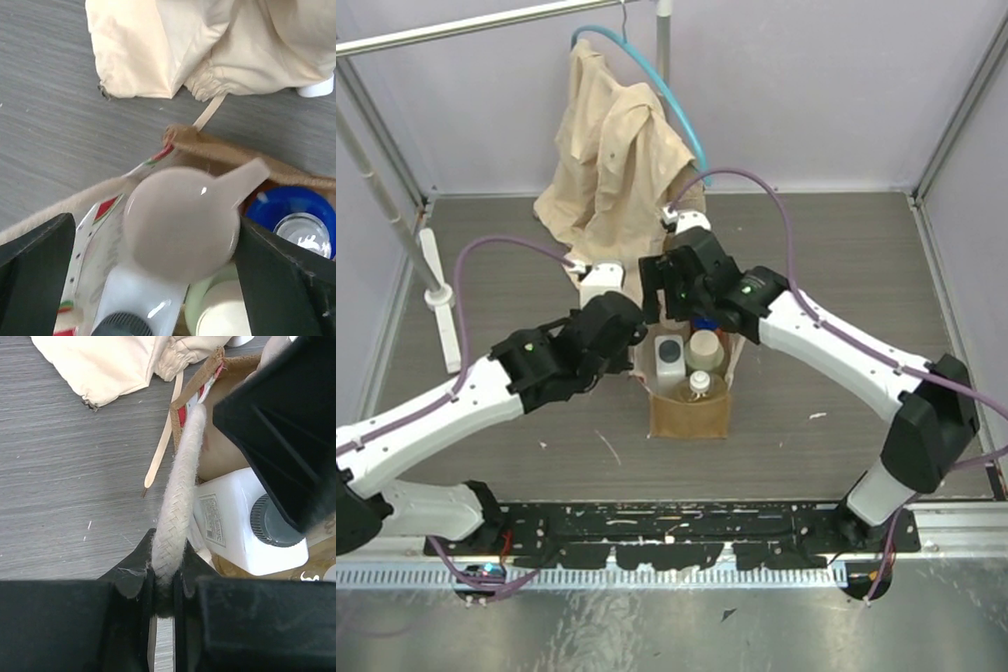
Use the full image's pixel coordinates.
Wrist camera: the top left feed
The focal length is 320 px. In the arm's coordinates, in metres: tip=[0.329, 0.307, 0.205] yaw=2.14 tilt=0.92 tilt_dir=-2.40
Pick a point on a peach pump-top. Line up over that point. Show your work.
Peach pump-top: pixel (180, 224)
Spot straight below the gripper: (151, 221)
Gap right in the image ≈ 0.016 m
Gap up in the image ≈ 0.001 m
Image right, in the arm's axes = (cos(yaw), sin(yaw)) = (cos(2.14), sin(2.14)) = (-0.539, 0.842)
Image up, in the arm's axes = (-sin(yaw), cos(yaw)) = (-0.842, -0.539)
Move = gap right * image right + gap up * image up = 0.016 * (-0.539, 0.842) + 0.001 * (-0.842, -0.539) = (-0.009, 0.013) m
New position = tip + move = (0.329, 0.307) + (-0.009, 0.013) = (0.320, 0.320) m
Length of the move = sqrt((-0.009)^2 + 0.013^2) = 0.016 m
Already lined up (within 0.02 m)? 0.016 < 0.02, so yes
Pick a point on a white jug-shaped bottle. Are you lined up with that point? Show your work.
White jug-shaped bottle: pixel (135, 306)
Spot straight below the gripper: (151, 221)
Gap right in the image ≈ -0.017 m
Gap up in the image ≈ -0.051 m
Image right, in the arm's axes = (cos(yaw), sin(yaw)) = (cos(2.14), sin(2.14)) = (-0.539, 0.842)
Image up, in the arm's axes = (-sin(yaw), cos(yaw)) = (-0.842, -0.539)
Move = gap right * image right + gap up * image up = -0.017 * (-0.539, 0.842) + (-0.051) * (-0.842, -0.539) = (0.052, 0.013) m
New position = tip + move = (0.329, 0.307) + (0.052, 0.013) = (0.381, 0.320) m
Length of the move = sqrt(0.052^2 + 0.013^2) = 0.054 m
Lined up (within 0.02 m)? 0.054 >= 0.02, so no
